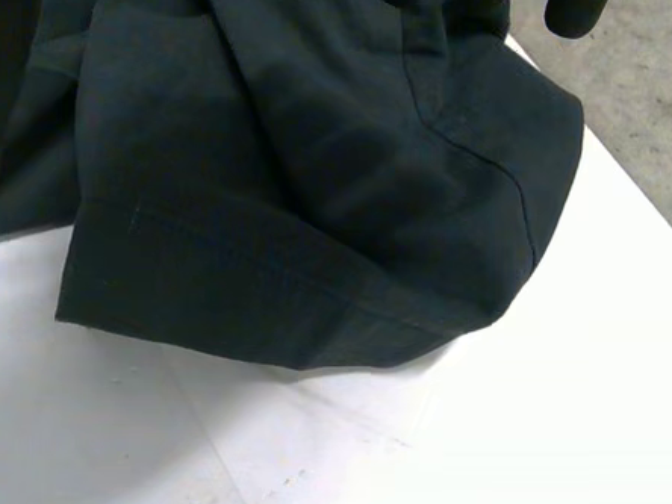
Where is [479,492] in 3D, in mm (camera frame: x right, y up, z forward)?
(55, -92, 239)

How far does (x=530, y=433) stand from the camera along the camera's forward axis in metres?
0.277

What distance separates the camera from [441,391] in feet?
0.842

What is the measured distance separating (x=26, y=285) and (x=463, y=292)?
14.8 centimetres

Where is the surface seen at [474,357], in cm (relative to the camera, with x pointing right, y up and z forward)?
(6.3, -4.8, 28.3)

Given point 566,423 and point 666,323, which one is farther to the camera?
point 666,323

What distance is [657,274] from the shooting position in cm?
49.2

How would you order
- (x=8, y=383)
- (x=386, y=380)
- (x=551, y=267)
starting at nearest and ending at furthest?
(x=8, y=383) → (x=386, y=380) → (x=551, y=267)

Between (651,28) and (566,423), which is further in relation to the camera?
(651,28)

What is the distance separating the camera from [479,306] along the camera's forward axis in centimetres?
22.6

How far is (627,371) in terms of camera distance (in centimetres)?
36.7

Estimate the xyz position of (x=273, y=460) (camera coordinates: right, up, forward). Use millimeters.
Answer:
(-20, -66, 191)

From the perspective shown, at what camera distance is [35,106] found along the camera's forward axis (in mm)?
179

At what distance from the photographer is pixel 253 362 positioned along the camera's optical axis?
0.195 metres

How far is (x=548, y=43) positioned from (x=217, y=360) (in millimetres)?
551

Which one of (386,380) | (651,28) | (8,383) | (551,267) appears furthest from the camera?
(651,28)

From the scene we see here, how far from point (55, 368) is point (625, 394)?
0.309m

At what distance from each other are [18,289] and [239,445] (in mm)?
81

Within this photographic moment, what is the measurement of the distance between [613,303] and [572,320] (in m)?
0.068

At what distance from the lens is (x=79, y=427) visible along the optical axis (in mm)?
159

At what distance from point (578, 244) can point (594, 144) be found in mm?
206

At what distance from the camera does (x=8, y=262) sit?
0.547ft

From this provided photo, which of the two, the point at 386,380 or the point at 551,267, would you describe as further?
the point at 551,267
